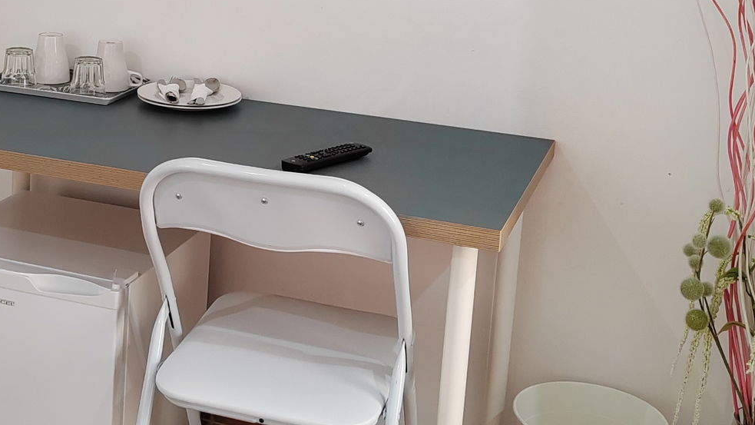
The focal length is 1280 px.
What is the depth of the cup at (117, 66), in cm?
269.9
